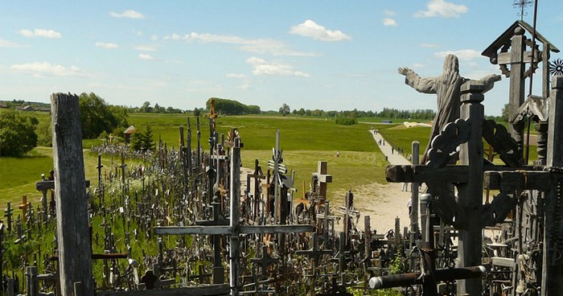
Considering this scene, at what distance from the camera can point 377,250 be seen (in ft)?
39.5

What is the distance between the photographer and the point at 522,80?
10836 mm

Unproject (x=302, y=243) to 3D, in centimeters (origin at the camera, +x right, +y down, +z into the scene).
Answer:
(51, 235, 1195)

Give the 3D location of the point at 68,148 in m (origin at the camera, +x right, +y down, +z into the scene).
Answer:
(-2.08, 0.00, 4.74)

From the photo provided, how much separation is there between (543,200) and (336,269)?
445cm

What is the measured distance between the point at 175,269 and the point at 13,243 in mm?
6355

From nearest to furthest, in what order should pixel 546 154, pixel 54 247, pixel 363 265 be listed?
pixel 546 154, pixel 363 265, pixel 54 247

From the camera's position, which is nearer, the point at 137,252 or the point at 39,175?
the point at 137,252

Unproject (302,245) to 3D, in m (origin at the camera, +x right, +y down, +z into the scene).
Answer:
(0.52, 2.40, 11.93)

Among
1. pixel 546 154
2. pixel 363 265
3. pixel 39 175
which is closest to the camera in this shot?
pixel 546 154

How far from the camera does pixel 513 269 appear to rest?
7.42 metres

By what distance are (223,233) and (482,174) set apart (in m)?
3.25

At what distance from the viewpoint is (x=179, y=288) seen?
5.18 m

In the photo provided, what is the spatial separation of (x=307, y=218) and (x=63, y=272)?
8.52 metres

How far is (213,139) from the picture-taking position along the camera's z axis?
37.7ft

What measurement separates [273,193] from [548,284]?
7.44 meters

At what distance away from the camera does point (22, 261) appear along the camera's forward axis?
1069 centimetres

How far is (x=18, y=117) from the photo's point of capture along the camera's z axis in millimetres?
53438

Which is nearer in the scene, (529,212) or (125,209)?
(529,212)

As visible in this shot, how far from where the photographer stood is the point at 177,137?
76.4m

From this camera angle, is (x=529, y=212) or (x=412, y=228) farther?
(x=412, y=228)

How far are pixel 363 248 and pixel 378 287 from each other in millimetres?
7333

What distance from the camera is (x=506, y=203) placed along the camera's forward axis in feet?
17.5
